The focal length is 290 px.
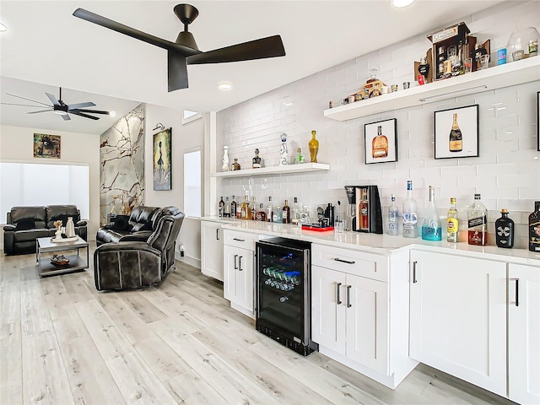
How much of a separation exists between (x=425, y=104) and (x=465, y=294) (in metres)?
1.45

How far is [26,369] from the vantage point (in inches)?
85.6

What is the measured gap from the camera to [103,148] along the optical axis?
27.8ft

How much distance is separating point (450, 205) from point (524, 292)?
2.58 feet

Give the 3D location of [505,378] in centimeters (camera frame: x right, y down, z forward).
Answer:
(134, 100, 167)

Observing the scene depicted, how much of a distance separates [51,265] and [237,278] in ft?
12.5

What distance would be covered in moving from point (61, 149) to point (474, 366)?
9.57 meters

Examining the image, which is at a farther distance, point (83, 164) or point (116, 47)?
point (83, 164)

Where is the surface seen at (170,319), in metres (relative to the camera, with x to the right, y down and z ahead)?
(-1.03, 1.20, 3.03)

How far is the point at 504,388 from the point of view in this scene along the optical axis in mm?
1669

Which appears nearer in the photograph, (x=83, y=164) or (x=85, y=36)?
(x=85, y=36)

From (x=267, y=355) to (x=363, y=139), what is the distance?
2069 mm

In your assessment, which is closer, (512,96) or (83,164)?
(512,96)

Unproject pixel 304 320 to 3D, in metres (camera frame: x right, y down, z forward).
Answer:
(0.27, 0.94, 2.35)

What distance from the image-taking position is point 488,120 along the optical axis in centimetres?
204

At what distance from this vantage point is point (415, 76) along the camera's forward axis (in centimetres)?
235

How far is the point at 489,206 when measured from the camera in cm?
205

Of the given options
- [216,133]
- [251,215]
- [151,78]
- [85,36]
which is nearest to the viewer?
[85,36]

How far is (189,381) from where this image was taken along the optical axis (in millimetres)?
2021

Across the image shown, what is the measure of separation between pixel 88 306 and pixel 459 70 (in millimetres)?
4188

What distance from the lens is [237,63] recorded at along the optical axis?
9.65ft

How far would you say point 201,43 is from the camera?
102 inches

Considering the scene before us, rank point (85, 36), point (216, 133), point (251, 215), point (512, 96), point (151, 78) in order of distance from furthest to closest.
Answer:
1. point (216, 133)
2. point (251, 215)
3. point (151, 78)
4. point (85, 36)
5. point (512, 96)
